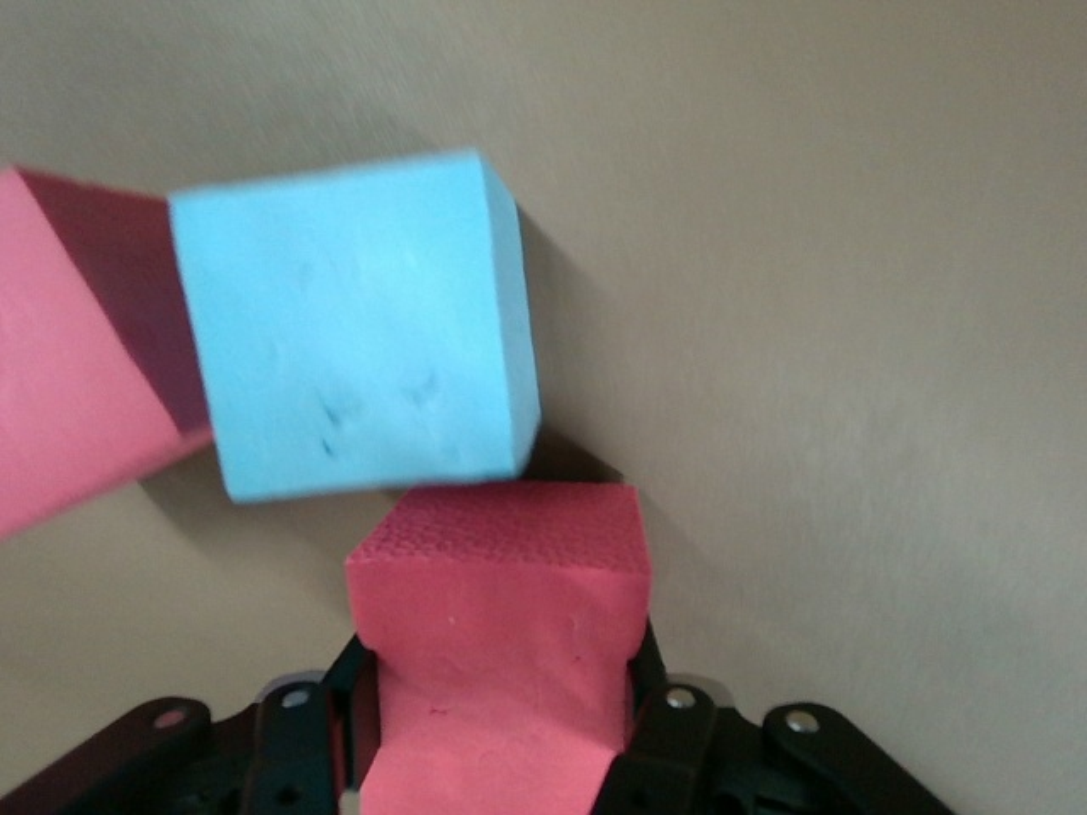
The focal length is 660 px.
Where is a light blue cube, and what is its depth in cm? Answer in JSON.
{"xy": [357, 296], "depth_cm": 12.4}
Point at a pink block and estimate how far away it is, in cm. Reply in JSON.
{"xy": [500, 595], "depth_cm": 12.7}
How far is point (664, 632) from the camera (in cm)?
19.6
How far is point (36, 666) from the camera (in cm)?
20.9
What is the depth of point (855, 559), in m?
0.188
